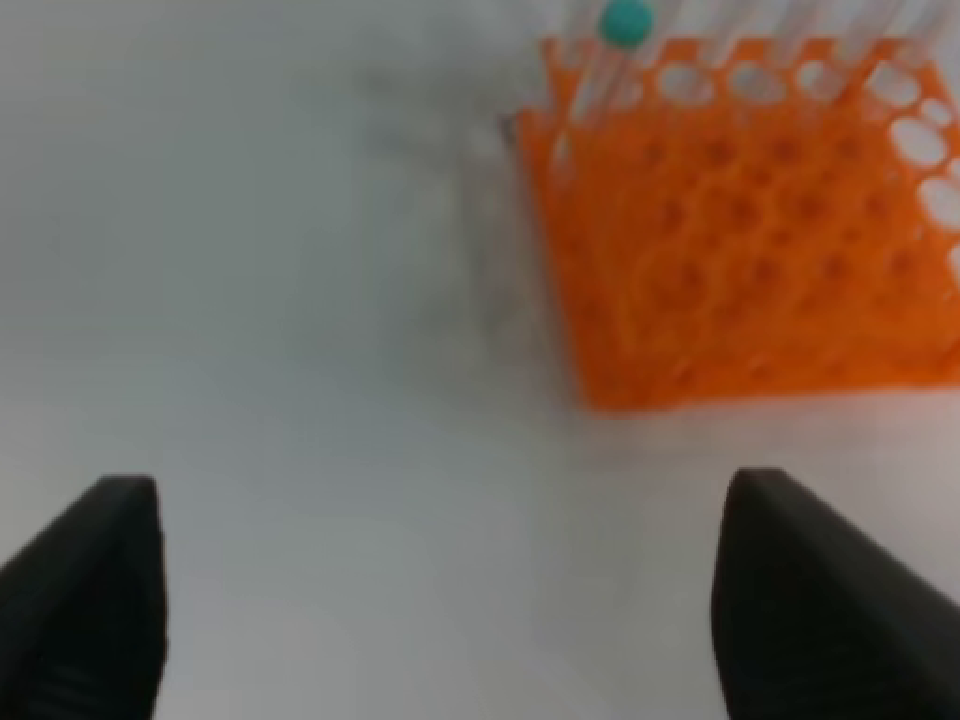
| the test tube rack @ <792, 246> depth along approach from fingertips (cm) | 37.8 |
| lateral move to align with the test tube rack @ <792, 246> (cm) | right: 17.0 |
